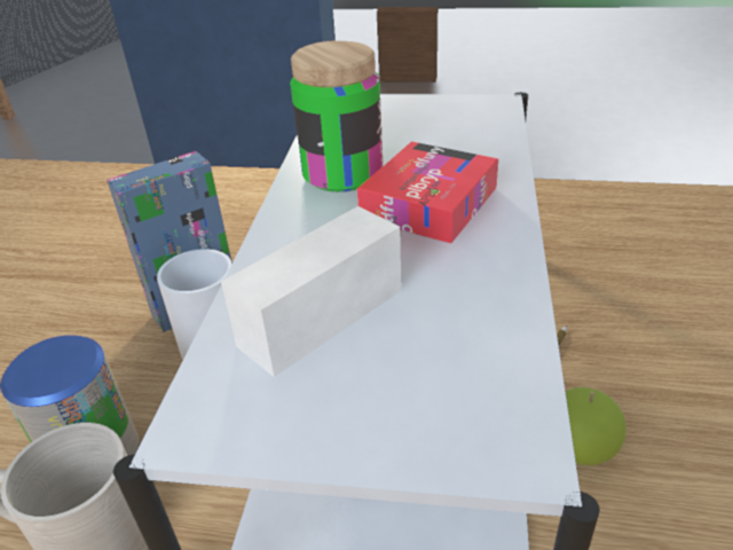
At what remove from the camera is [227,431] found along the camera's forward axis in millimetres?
325

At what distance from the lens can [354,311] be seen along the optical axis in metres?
0.381

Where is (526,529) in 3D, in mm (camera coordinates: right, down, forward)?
(116, 184, 464)

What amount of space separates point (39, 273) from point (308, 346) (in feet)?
1.784

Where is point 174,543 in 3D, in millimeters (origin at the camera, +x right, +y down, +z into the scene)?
(-104, 146, 348)

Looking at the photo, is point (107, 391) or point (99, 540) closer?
point (99, 540)

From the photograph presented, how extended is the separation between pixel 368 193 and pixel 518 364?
173 mm

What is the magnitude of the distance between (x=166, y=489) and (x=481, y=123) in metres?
0.424

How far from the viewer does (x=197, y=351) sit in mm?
373

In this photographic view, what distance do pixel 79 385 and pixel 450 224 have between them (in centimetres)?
29.1

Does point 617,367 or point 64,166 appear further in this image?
point 64,166

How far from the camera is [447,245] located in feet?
1.462

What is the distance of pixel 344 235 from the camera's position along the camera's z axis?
14.76 inches

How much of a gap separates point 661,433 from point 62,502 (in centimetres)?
48.1

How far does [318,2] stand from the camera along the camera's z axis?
1.772 metres

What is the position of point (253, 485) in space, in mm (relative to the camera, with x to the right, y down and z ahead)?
(-54, 100, 305)

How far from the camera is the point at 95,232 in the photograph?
83.8 centimetres

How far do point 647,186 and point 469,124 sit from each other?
0.379m

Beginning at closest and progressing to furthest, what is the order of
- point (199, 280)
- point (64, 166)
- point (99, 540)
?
point (99, 540) < point (199, 280) < point (64, 166)

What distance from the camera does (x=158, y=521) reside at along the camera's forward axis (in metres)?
0.330

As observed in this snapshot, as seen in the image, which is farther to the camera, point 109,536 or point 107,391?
point 107,391

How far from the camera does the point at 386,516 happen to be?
18.85 inches

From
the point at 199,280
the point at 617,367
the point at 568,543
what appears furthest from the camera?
the point at 199,280
